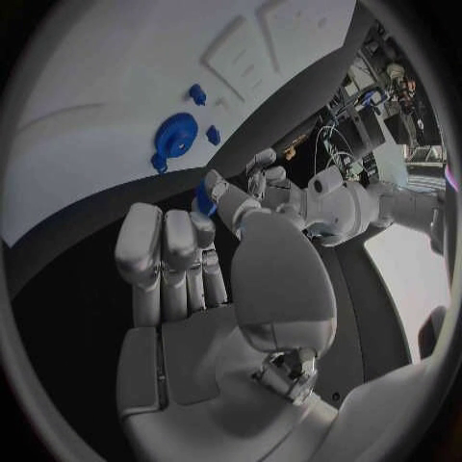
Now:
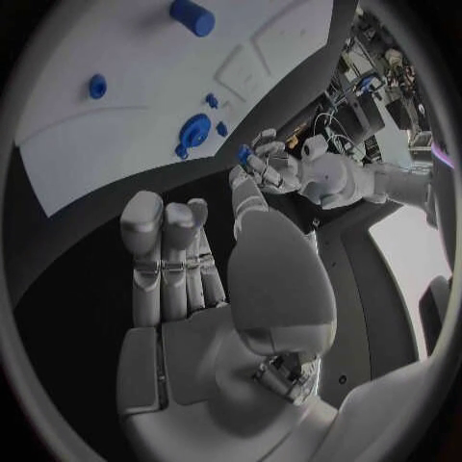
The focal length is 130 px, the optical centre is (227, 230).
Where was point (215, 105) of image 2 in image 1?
[202, 102]
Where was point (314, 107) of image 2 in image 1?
[314, 119]
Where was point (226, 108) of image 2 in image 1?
[219, 107]
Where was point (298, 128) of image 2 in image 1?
[297, 140]
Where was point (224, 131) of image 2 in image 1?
[216, 138]
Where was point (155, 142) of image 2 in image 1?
[120, 152]
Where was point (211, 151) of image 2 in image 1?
[198, 162]
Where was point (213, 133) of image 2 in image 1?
[200, 140]
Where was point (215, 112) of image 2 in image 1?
[203, 111]
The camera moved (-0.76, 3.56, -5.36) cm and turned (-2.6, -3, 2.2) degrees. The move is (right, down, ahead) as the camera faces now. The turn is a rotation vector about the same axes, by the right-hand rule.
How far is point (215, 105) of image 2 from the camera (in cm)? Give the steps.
In image 1: (202, 102)
Lens distortion: too large to triangulate
Depth ≈ 15.8 cm
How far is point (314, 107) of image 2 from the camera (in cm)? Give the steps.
In image 1: (314, 119)
Lens distortion: too large to triangulate
Depth ≈ 98.7 cm
